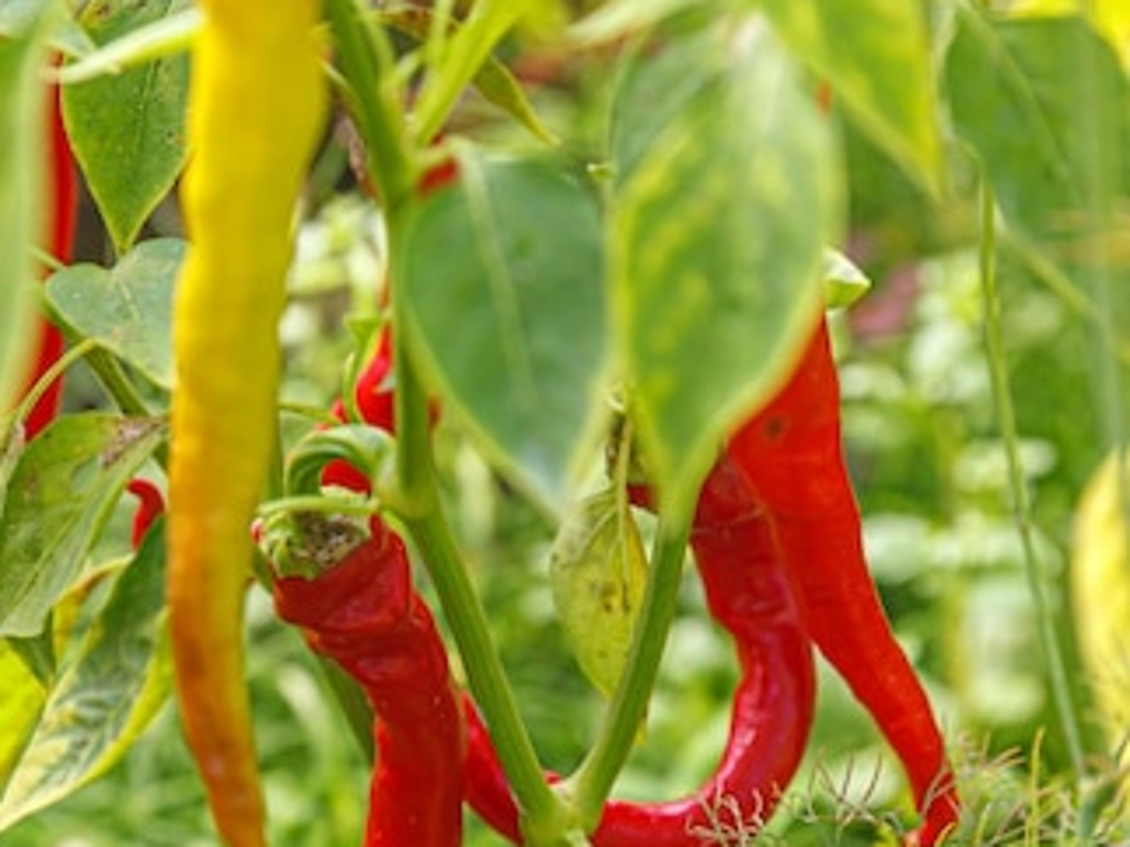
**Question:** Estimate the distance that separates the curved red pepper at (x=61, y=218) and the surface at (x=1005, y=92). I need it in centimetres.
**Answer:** It comes to 20.8 cm.

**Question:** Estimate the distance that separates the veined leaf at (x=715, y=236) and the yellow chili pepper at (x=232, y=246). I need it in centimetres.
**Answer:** It comes to 7.1 cm.

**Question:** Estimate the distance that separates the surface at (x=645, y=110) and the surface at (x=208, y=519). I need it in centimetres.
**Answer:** It comes to 8.0 cm.

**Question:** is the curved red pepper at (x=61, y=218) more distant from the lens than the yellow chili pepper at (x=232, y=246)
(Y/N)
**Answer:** Y

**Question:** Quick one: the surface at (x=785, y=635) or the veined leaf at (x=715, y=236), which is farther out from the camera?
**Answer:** The surface at (x=785, y=635).

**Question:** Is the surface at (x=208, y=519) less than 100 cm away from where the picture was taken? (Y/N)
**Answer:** Y

